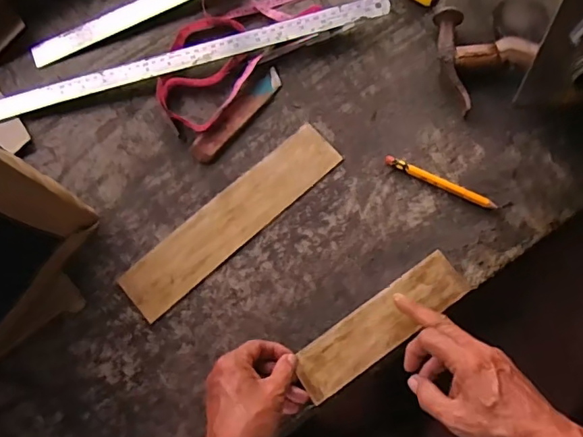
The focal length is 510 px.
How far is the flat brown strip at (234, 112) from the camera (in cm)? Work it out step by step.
Edge pixels: (194, 157), (278, 74)
Actual size across the line of sight ≈ 13.3 cm
Apparent size = √((278 - 194)² + (157 - 74)²) = 118 px
Distance = focal length × actual size / apparent size = 510 × 13.3 / 118 = 57.5 cm
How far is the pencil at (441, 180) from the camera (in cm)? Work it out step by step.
Edge pixels: (385, 158), (497, 207)
Actual size across the line of sight ≈ 12.8 cm
Apparent size = √((497 - 385)² + (207 - 158)²) = 122 px
Distance = focal length × actual size / apparent size = 510 × 12.8 / 122 = 53.5 cm
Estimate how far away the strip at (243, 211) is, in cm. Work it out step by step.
Edge pixels: (132, 303), (323, 139)
Actual size across the line of sight ≈ 27.2 cm
Apparent size = √((323 - 132)² + (303 - 139)²) = 252 px
Distance = focal length × actual size / apparent size = 510 × 27.2 / 252 = 55.0 cm
